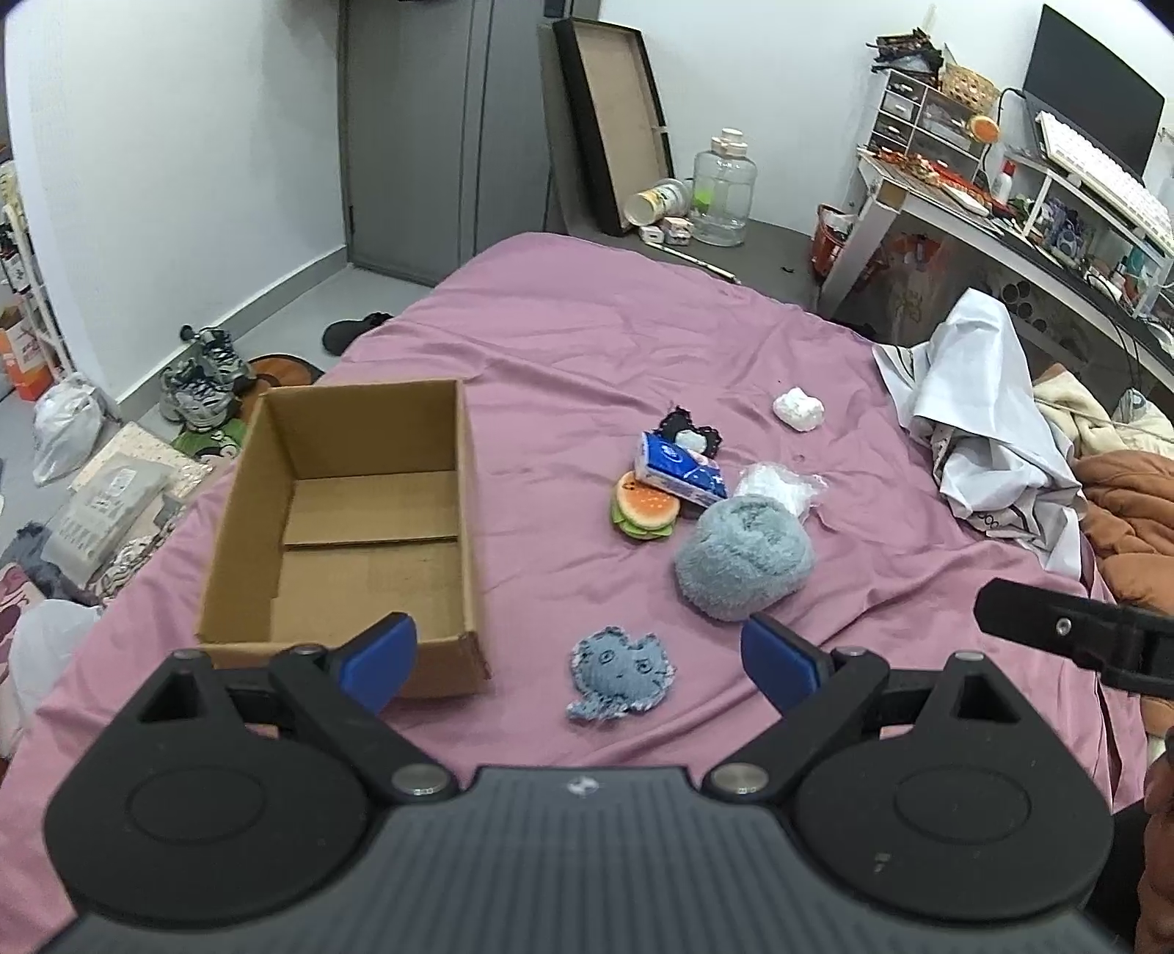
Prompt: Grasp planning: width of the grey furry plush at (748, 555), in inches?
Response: 3.6 in.

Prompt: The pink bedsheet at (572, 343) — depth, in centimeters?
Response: 57.0 cm.

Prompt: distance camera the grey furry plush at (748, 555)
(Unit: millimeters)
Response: 328 mm.

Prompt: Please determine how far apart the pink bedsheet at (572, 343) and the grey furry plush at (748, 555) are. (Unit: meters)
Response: 0.332 m.

